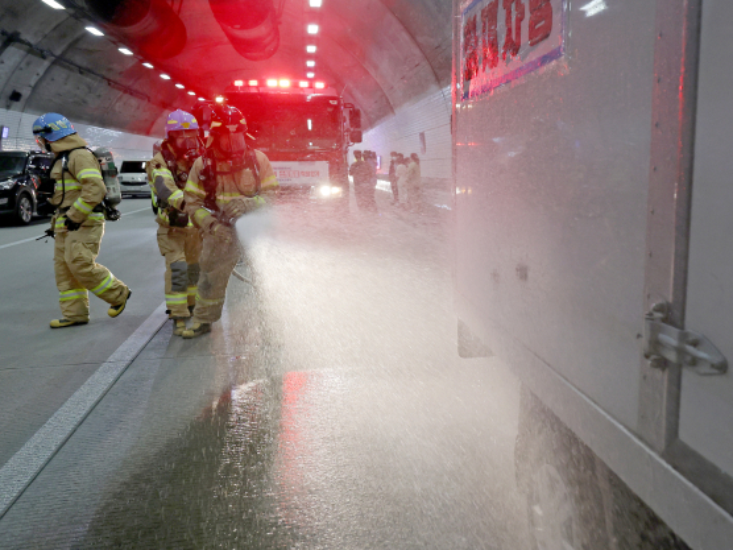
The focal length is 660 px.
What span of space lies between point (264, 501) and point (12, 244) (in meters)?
12.1

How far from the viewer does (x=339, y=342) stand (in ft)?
18.0

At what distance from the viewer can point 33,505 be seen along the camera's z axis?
291cm

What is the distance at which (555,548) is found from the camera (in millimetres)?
2035

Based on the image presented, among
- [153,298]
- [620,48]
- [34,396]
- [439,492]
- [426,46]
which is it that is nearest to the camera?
[620,48]

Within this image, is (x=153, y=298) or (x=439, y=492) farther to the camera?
(x=153, y=298)

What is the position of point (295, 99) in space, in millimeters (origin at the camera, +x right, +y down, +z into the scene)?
(-1368, -3404, 12755)

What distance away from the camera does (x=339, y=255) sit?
443 inches

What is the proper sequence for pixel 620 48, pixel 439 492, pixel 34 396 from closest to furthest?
pixel 620 48
pixel 439 492
pixel 34 396

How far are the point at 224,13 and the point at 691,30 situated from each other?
771 inches

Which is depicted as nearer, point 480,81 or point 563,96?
point 563,96

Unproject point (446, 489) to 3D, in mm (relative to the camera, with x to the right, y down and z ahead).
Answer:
(345, 930, 2833)

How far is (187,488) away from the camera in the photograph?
9.73 feet

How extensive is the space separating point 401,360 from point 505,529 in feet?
7.94

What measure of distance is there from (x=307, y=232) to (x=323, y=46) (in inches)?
689

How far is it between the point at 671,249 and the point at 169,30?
24268 mm

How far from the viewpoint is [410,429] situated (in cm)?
355

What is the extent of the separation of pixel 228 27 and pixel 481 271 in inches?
793

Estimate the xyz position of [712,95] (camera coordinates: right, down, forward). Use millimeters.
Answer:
(591, -306, 1112)

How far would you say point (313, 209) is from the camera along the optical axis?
46.0 feet

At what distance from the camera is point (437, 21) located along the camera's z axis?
1871 centimetres

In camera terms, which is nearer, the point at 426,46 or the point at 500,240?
the point at 500,240

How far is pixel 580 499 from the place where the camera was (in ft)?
6.15
